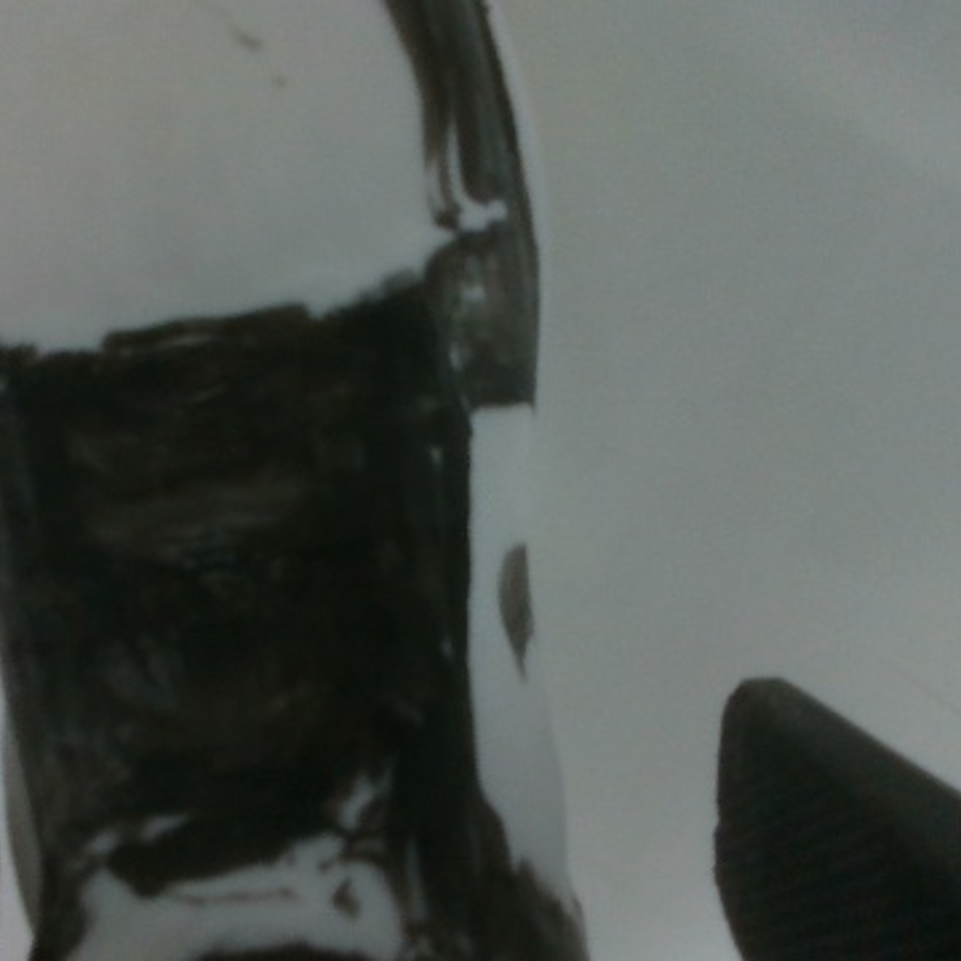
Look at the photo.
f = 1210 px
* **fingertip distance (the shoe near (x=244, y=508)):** 4.8 cm
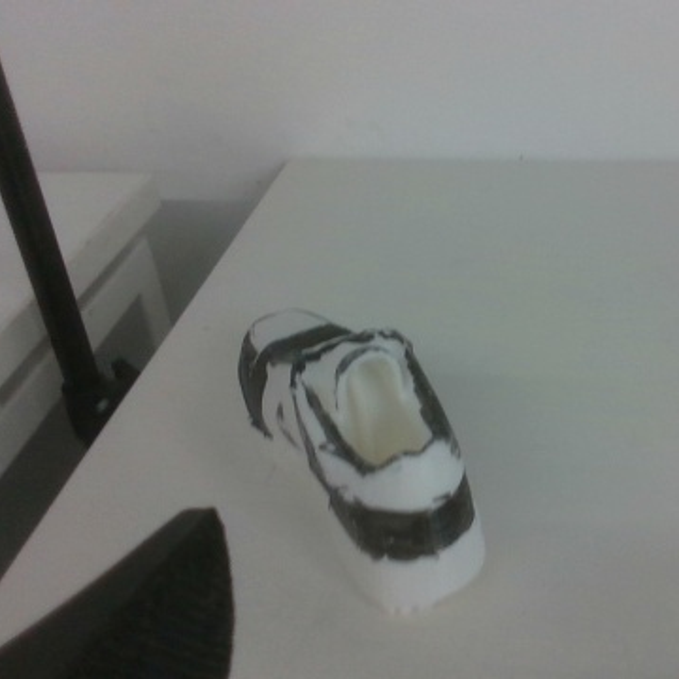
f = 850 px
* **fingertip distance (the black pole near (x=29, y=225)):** 39.2 cm
